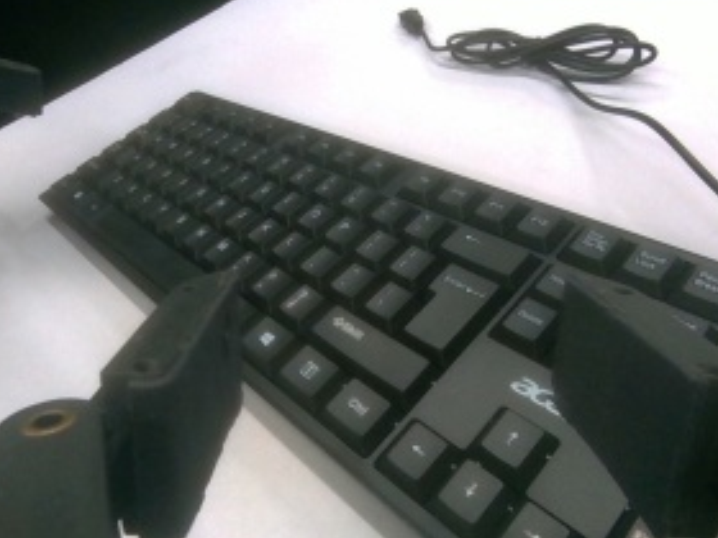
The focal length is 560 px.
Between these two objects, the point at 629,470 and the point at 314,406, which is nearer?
the point at 629,470

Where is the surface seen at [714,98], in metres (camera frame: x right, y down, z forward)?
(0.175, -0.084, 0.277)

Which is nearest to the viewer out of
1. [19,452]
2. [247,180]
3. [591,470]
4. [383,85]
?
[19,452]

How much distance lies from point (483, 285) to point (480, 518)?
8.0cm

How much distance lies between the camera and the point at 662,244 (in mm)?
191

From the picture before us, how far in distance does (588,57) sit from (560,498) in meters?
0.26

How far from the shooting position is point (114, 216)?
297mm

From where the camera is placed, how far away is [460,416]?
168 millimetres

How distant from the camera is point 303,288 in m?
0.22

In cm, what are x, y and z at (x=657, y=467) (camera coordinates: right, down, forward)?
(3.6, 2.4, 6.7)

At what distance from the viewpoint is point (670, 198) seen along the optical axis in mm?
235

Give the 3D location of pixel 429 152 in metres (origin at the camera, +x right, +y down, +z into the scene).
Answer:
(0.038, -0.063, 0.301)

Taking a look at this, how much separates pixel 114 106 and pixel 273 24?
0.529 ft

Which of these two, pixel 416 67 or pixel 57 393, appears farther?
pixel 416 67

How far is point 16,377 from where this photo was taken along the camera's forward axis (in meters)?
0.25

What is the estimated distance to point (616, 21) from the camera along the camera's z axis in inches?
14.01

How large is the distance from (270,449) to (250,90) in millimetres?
298

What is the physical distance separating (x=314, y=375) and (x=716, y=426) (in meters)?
0.14

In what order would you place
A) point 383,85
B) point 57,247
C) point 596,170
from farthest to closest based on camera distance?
point 383,85, point 57,247, point 596,170

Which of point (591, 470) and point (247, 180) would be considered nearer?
point (591, 470)

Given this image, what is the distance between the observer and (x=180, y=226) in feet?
0.88

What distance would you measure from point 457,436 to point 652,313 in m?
0.10

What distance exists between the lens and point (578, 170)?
10.31 inches
